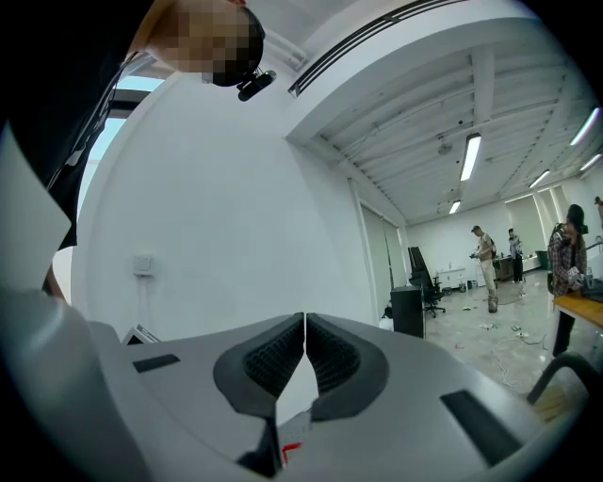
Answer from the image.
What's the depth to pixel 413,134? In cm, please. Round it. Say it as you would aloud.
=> One hundred twenty-six centimetres
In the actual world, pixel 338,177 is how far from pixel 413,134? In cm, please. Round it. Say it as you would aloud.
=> One hundred sixteen centimetres
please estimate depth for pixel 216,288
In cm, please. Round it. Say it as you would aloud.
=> Fifty-nine centimetres
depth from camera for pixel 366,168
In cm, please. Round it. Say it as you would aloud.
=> Two hundred two centimetres
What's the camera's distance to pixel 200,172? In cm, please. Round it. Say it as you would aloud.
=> Sixty-two centimetres
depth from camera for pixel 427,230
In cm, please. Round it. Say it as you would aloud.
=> Four hundred sixteen centimetres
